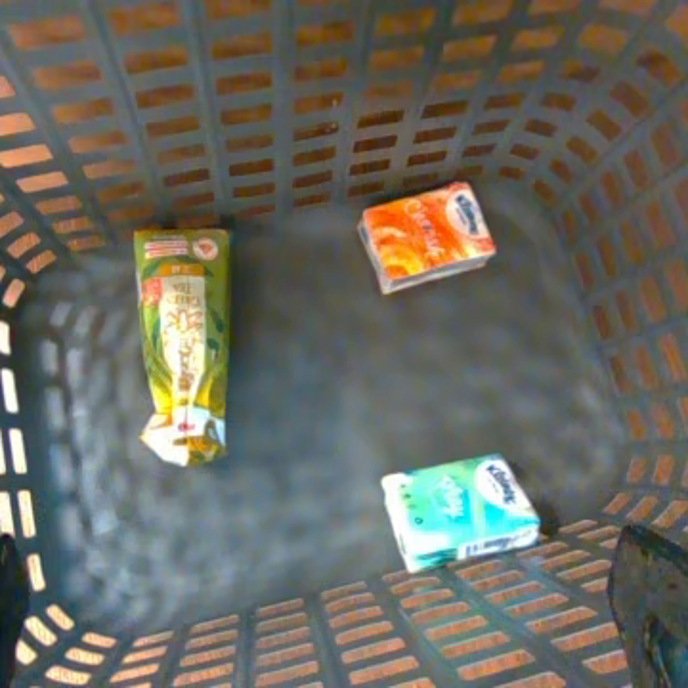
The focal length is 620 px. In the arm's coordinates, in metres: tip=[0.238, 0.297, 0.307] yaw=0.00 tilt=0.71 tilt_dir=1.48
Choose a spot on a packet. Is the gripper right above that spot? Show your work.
Packet: at (178, 257)
Spot straight below the gripper: (284, 518)
Gap right in the image ≈ -0.065 m
Gap up in the image ≈ 0.147 m
Image right, in the arm's axes = (cos(yaw), sin(yaw)) = (cos(0.00), sin(0.00)) = (1.000, 0.000)
Image up, in the arm's axes = (-sin(yaw), cos(yaw)) = (0.000, 1.000)
Move = gap right × image right + gap up × image up = -0.065 × (1.000, 0.000) + 0.147 × (0.000, 1.000) = (-0.065, 0.147) m
New position = tip + move = (0.238, 0.297) + (-0.065, 0.147) = (0.173, 0.444) m
Distance to move = √((-0.065)² + 0.147²) = 0.161 m
Lined up (within 0.02 m)? 0.161 ≥ 0.02, so no
